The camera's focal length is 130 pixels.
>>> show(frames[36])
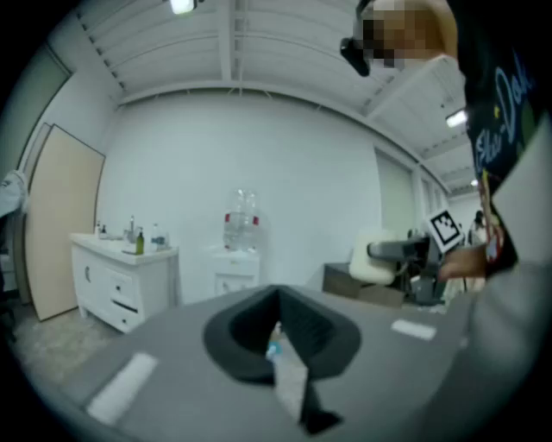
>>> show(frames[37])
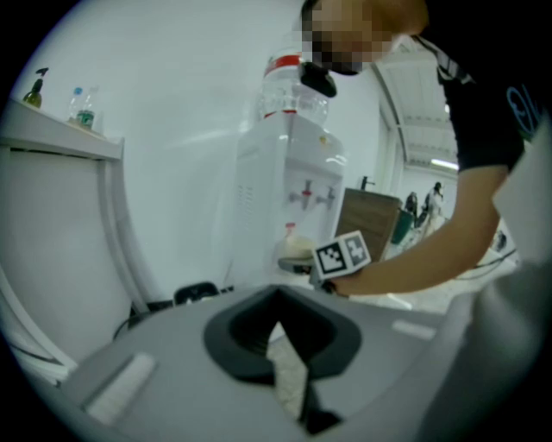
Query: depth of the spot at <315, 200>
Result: 38.7 cm.
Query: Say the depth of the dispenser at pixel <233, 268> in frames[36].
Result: 77.0 cm.
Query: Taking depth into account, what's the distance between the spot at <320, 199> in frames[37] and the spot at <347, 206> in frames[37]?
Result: 92.6 cm.
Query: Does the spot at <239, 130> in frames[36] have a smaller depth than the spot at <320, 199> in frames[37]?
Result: No.
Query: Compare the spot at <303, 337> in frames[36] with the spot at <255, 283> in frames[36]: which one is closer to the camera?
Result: The spot at <303, 337> in frames[36].
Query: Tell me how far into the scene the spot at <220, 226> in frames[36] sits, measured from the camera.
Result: 111.2 cm.
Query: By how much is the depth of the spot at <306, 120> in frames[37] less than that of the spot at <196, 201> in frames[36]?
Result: 80.1 cm.
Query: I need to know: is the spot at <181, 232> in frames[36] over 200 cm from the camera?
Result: No.
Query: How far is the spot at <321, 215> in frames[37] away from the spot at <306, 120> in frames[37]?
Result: 28.6 cm.
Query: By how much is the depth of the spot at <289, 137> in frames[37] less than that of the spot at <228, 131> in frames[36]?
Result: 95.4 cm.
